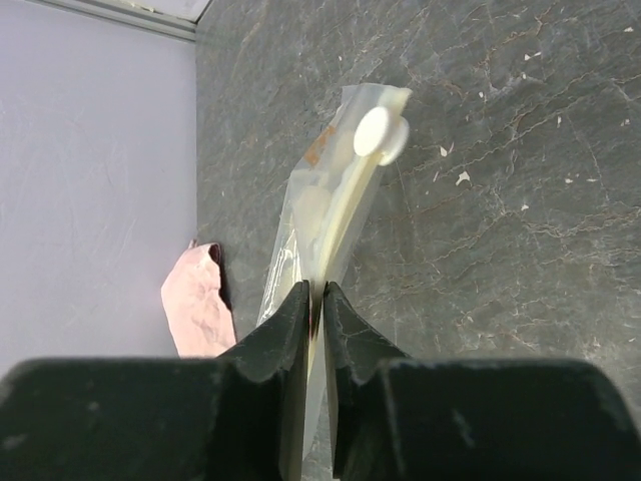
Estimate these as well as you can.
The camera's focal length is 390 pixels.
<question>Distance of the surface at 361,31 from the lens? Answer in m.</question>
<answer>0.336</answer>
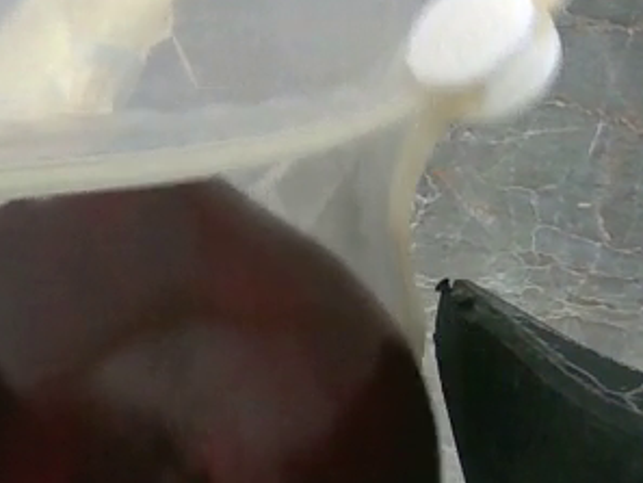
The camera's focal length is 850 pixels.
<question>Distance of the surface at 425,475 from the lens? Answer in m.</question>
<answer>0.128</answer>
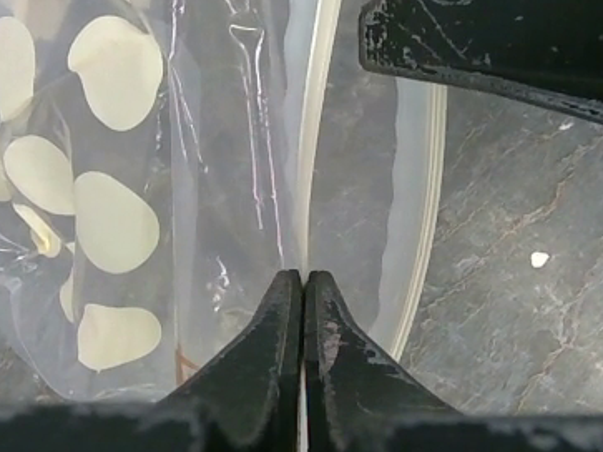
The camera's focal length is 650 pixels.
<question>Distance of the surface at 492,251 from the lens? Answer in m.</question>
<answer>0.263</answer>
